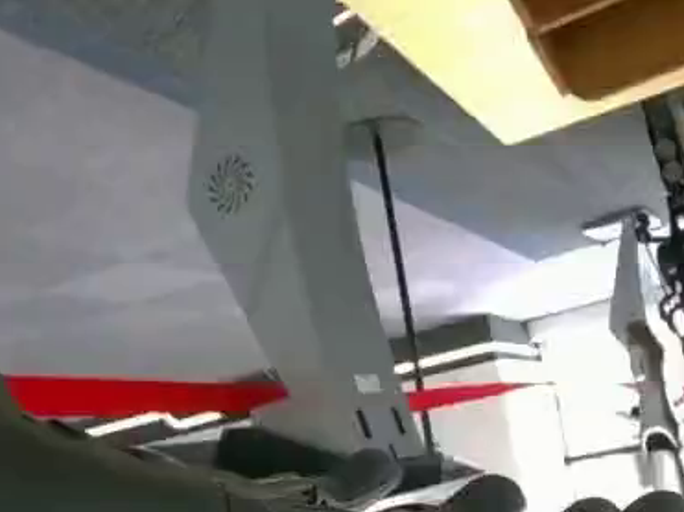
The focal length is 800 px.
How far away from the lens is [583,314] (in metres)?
5.546

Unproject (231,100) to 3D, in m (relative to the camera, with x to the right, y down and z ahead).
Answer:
(-0.168, -0.245, 1.342)

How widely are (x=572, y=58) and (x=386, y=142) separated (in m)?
2.227

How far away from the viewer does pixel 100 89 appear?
205.0cm

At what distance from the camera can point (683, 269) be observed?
197.6 cm

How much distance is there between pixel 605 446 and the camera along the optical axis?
5.400 meters

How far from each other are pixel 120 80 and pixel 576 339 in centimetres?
431.2

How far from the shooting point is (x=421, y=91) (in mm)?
2222

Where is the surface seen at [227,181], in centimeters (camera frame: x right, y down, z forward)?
(-17.4, -11.6, 132.4)

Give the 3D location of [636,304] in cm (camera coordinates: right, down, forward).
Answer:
(129.0, 20.8, 334.3)

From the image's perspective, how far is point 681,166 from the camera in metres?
2.027

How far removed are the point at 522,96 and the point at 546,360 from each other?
5.378 metres

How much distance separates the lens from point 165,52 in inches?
75.59

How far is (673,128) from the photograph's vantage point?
2.035 metres

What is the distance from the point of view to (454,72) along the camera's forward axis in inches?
21.42
